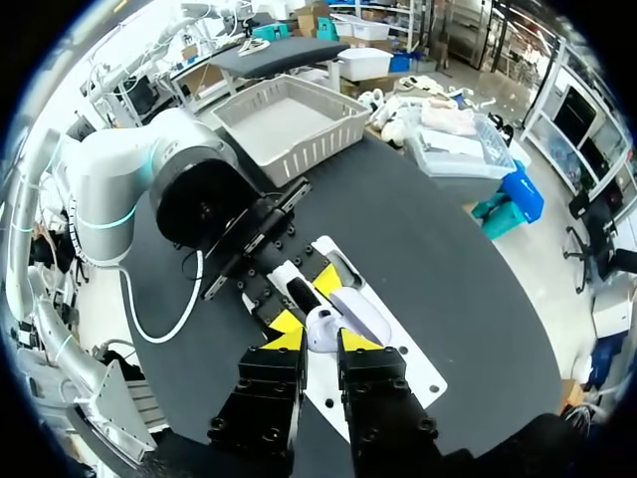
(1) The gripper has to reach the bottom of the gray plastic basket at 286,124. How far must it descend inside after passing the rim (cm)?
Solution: 8 cm
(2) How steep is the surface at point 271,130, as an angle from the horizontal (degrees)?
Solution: 1°
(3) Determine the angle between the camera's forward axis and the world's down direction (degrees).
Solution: 26°
